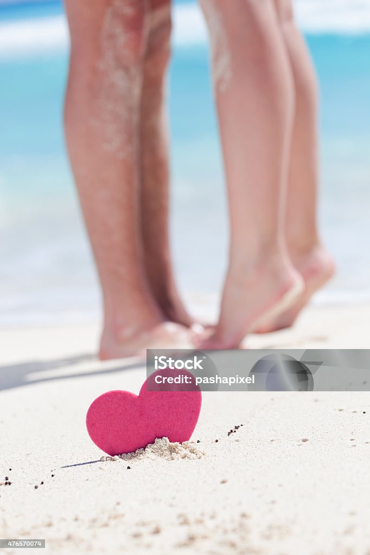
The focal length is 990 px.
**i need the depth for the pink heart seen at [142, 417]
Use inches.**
Roughly 32.6 in

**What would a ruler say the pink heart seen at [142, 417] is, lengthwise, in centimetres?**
Roughly 9.8 cm

